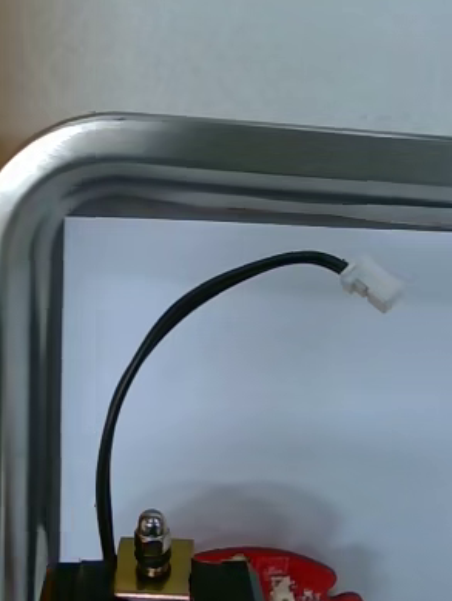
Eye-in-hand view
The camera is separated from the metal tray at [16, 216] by 14.5cm.
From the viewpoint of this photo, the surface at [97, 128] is 14.3cm away.
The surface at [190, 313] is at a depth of 18.7cm.
